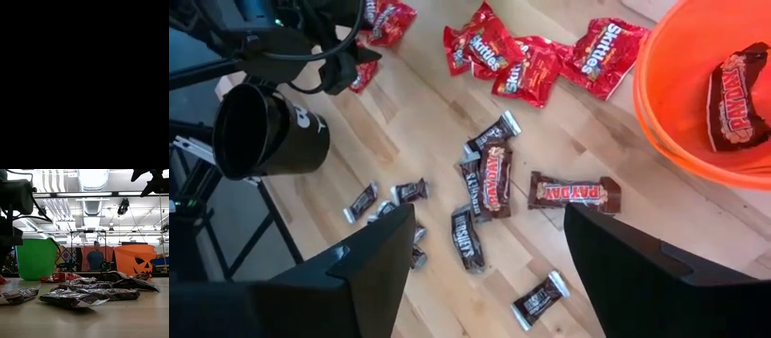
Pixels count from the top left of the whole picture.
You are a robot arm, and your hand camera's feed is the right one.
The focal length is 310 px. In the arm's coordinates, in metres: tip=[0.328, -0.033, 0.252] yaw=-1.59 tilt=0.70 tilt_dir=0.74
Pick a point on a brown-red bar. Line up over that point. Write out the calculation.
Brown-red bar: pixel (732, 98)
Spot straight below the gripper: (597, 210)
Error right in the image ≈ 0.117 m
Error up in the image ≈ 0.097 m
Image right, in the arm's axes = (cos(yaw), sin(yaw)) = (cos(-1.59), sin(-1.59)) = (-0.019, -1.000)
Image up, in the arm's axes = (-sin(yaw), cos(yaw)) = (1.000, -0.019)
Move = error right × image right + error up × image up = 0.117 × (-0.019, -1.000) + 0.097 × (1.000, -0.019) = (0.095, -0.119) m
Goal = tip + move = (0.328, -0.033) + (0.095, -0.119) = (0.423, -0.152) m
Length of the move = √(0.095² + (-0.119)²) = 0.152 m
Lined up already (within 0.02 m)? 0.152 ≥ 0.02, so no
